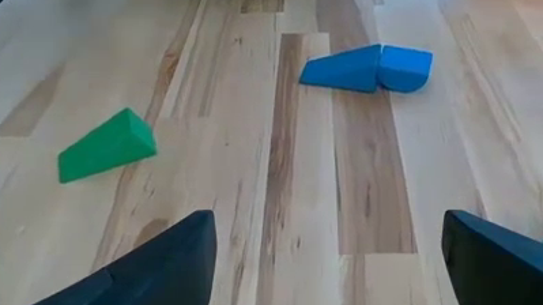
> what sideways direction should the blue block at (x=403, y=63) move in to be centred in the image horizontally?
left
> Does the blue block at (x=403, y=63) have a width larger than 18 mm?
yes
